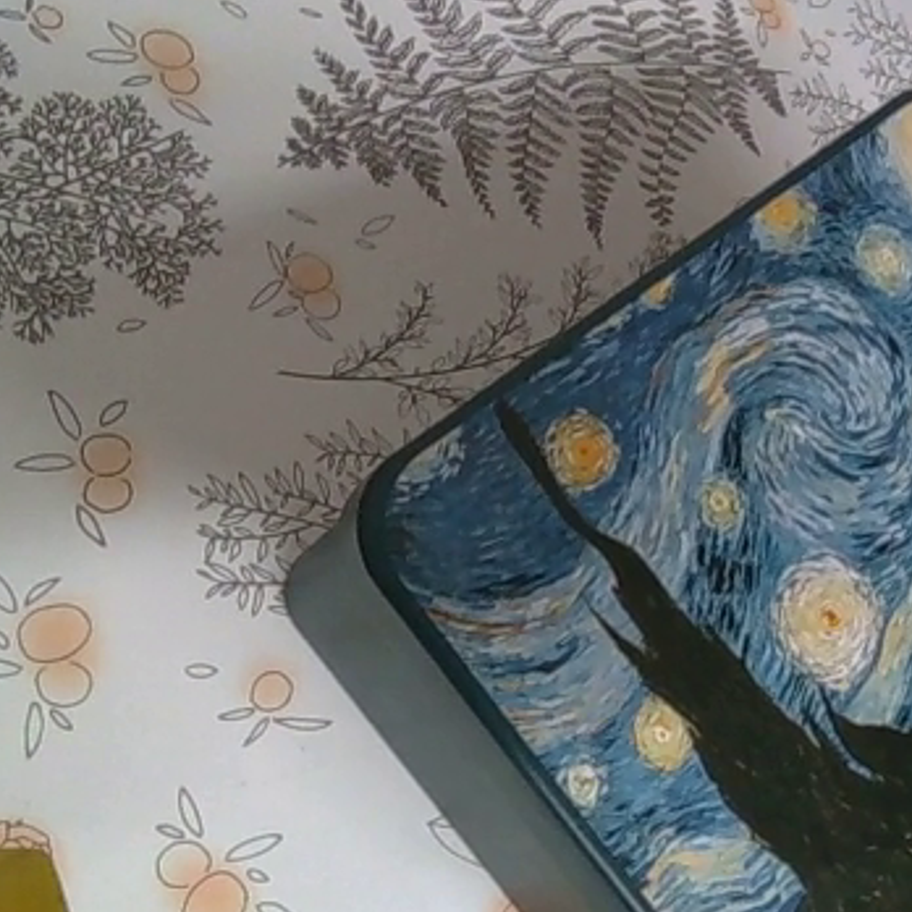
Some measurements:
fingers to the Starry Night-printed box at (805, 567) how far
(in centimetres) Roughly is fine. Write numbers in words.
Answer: ten centimetres
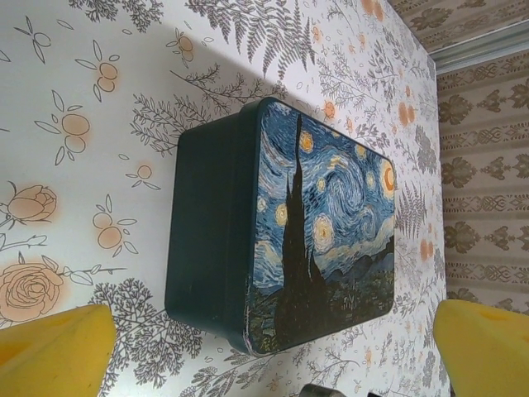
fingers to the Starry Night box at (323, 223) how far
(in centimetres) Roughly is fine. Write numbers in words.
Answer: eleven centimetres
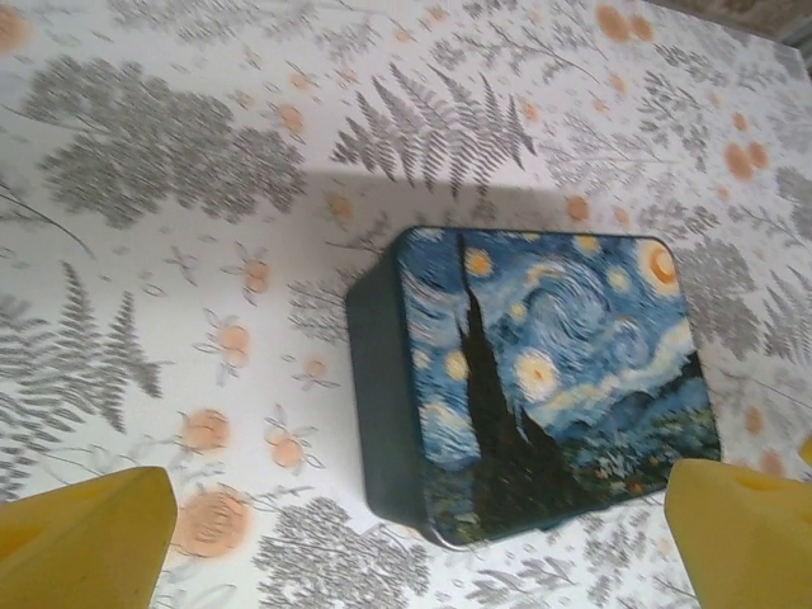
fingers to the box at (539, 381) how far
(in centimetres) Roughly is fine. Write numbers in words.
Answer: thirteen centimetres
